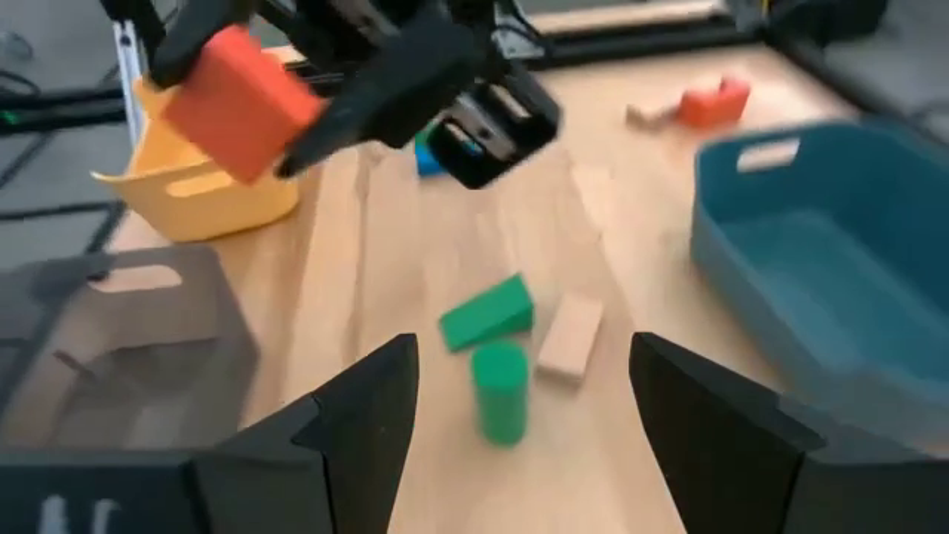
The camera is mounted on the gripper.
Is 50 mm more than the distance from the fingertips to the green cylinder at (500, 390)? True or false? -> false
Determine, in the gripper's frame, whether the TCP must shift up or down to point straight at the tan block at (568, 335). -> down
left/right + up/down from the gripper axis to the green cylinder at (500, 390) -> right 0.1 cm / down 7.9 cm
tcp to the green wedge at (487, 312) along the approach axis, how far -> 18.9 cm
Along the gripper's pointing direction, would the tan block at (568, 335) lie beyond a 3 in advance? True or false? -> true
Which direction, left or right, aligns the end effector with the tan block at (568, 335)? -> right
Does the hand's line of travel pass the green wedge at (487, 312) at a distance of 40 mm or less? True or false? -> false
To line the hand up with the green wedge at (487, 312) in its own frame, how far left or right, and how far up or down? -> left 0.4 cm / down 8.2 cm
